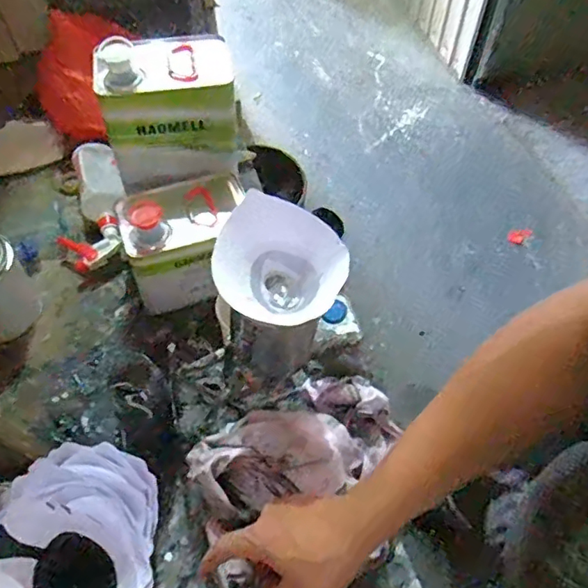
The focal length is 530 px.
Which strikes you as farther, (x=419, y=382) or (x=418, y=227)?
(x=418, y=227)

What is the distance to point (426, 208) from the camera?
1.87m

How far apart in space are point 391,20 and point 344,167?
35.07 inches

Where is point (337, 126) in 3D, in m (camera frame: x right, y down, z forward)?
(0.165, -0.632, 1.983)

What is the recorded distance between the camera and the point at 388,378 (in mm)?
1507

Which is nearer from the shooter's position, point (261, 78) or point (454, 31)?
point (454, 31)

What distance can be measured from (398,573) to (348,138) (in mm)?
1621

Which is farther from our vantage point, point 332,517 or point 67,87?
point 67,87

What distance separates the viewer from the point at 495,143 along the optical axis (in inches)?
75.66

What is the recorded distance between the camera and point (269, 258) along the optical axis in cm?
50.8

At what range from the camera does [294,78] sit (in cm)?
218.6

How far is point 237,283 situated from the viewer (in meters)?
0.47

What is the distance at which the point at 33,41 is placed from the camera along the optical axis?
0.86 meters

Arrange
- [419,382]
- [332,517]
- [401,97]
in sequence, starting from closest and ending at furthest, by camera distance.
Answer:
[332,517] → [419,382] → [401,97]

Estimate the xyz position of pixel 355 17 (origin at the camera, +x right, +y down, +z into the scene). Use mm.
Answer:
(281, -1255, 2347)

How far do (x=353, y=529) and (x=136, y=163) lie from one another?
0.54 metres

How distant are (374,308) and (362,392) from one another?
90.6 cm

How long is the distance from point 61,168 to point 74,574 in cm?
69.6

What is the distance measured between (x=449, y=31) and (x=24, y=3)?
1653 millimetres

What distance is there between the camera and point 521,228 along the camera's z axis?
1.80 meters

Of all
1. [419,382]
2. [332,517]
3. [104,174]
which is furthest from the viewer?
[419,382]

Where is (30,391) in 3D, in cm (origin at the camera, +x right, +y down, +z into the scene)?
(-34.8, 12.8, 70.1)

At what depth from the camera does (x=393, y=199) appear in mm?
1884
